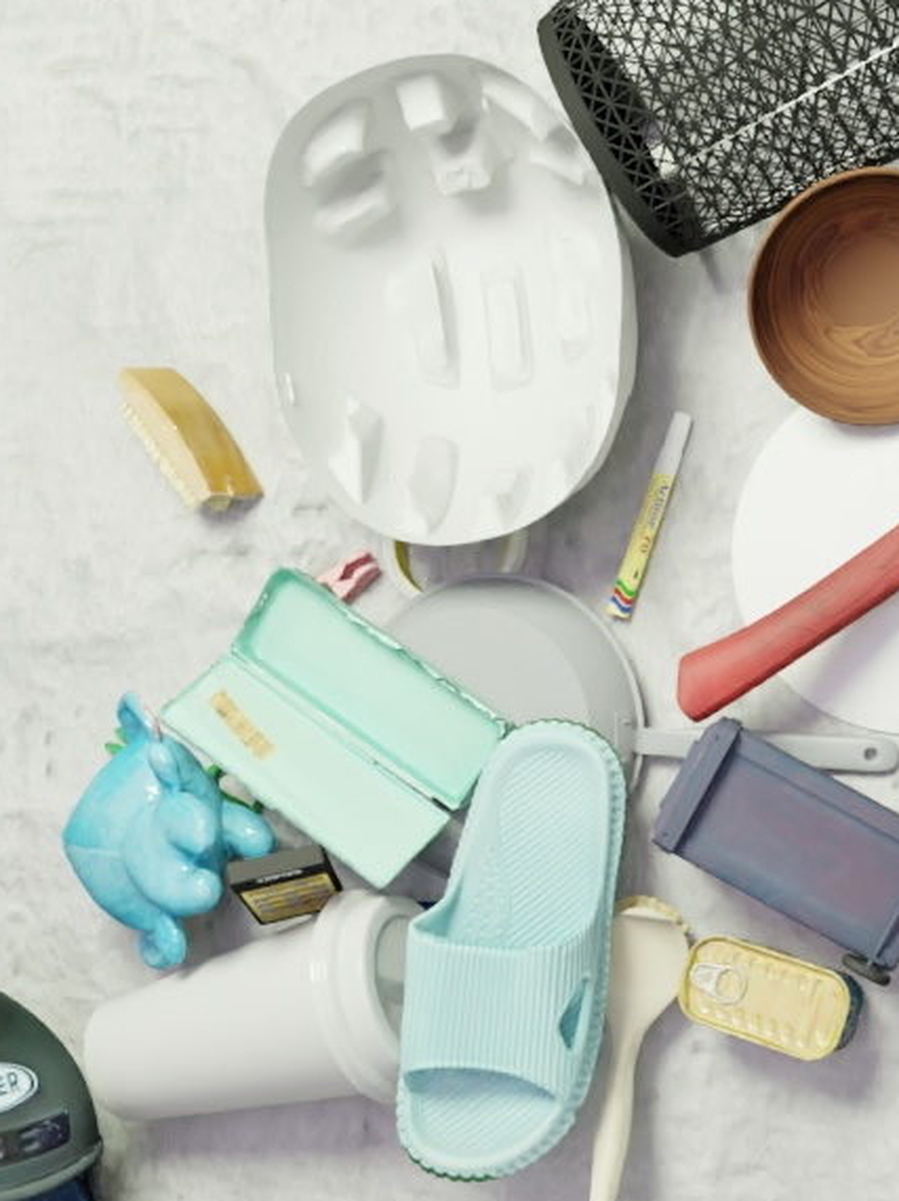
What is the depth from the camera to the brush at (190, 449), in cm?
129.6
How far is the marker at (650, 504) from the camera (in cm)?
120.8
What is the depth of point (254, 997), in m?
1.14
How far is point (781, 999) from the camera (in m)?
1.11
